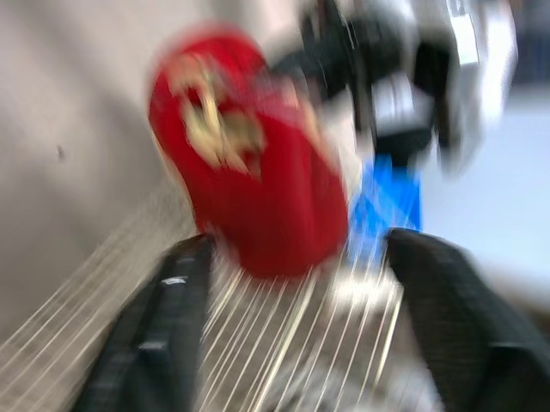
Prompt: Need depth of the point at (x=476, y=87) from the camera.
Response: I'd estimate 14.7 centimeters.

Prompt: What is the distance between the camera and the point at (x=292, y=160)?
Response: Looks like 10.1 centimeters.

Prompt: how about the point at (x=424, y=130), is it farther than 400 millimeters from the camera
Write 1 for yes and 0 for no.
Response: 0

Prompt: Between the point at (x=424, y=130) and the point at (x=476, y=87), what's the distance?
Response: Roughly 4.3 centimeters in a straight line.

